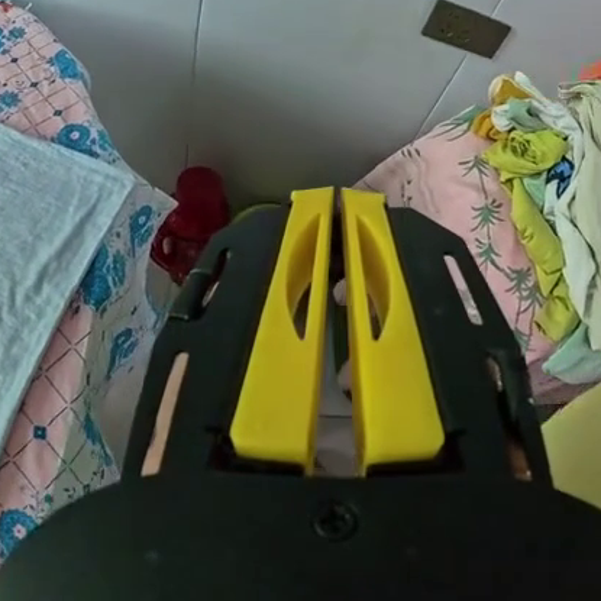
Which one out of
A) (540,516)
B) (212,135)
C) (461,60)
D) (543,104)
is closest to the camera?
(540,516)

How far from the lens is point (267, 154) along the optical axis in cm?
122.6

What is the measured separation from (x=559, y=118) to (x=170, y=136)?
1.060 metres

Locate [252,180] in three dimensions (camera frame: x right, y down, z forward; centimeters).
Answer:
(-16.6, -40.0, 133.9)

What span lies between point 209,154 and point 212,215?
0.694 ft

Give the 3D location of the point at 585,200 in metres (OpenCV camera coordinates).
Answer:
(0.577, -0.176, 0.685)

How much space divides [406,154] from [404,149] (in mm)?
17

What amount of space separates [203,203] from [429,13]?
0.920 metres

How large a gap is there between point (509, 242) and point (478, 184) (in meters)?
0.142

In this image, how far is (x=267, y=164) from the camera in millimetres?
1269

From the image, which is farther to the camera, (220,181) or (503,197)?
(220,181)

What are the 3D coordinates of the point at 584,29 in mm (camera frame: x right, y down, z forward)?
(769, -687, 760)

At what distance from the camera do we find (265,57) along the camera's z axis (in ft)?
2.962

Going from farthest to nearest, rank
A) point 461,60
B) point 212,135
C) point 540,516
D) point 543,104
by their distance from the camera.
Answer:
point 212,135 → point 461,60 → point 543,104 → point 540,516

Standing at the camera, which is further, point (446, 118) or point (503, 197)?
point (446, 118)

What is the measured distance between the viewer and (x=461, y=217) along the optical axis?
30.89 inches

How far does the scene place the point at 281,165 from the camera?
4.188 ft

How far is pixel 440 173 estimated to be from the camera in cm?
84.2

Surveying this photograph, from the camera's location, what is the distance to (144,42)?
0.848 metres

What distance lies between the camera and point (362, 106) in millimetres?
1051

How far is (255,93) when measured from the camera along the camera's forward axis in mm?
1011

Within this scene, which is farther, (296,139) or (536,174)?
(296,139)

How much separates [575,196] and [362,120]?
647 millimetres
